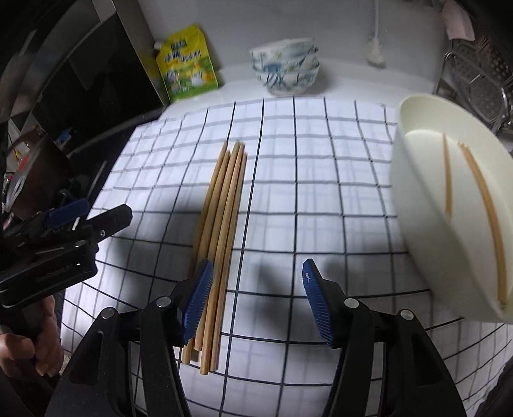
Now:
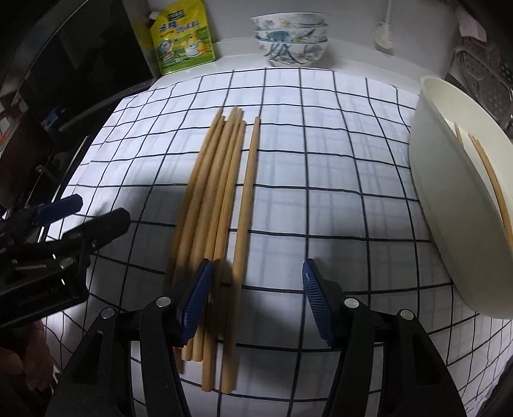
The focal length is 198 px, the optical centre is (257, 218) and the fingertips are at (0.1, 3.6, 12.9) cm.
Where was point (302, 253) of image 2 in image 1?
[291, 266]
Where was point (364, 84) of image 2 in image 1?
[353, 108]
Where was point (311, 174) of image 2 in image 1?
[299, 201]
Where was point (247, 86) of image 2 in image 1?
[248, 118]
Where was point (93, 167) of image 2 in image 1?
[116, 194]
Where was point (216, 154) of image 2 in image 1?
[223, 185]
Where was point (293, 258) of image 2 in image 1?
[283, 270]
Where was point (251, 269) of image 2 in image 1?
[250, 279]
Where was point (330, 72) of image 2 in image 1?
[321, 99]
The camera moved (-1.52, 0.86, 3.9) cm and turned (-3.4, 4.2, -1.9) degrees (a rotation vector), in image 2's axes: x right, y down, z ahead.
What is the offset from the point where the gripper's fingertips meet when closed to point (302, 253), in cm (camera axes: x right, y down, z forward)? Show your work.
Match in image 1: (291, 266)
Lens distortion: small
Without the rotation = (291, 266) rotated by (3.4, -4.2, 1.9) degrees = (275, 254)
Shift in x = 275 - 302 = -27 px
Pixels from centre = 275 - 257 = 18 px
Depth = (focal length * move right - pixels from centre * move ahead) / shift = (198 * (-1.52) - 18 * 3.9) / (-27) = (-300.96 - 70.2) / (-27) = -371.16 / (-27) = 13.7 cm
Right of the camera = (x - centre x) * depth / focal length = (302 - 257) * 13.7 / 198 = 3.1 cm
Down from the camera = (y - centre y) * depth / focal length = (253 - 218) * 13.7 / 198 = 2.4 cm
From the fingertips = (right, down, depth) - fingertips = (3.1, 2.4, 13.7) - (0.1, 3.6, 12.9) = (3.0, -1.2, 0.8) cm
Between the fingers? maybe
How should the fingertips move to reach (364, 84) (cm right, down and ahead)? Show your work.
Match in image 1: (353, 108)
Lens distortion: too large to triangulate
Estimated depth ≈ 19.2 cm
Right of the camera ≈ 14.4 cm
Down from the camera ≈ -18.1 cm
From the fingertips = (right, down, depth) - fingertips = (14.4, -18.1, 19.2) - (0.1, 3.6, 12.9) = (14.3, -21.7, 6.3) cm
Between the fingers? no
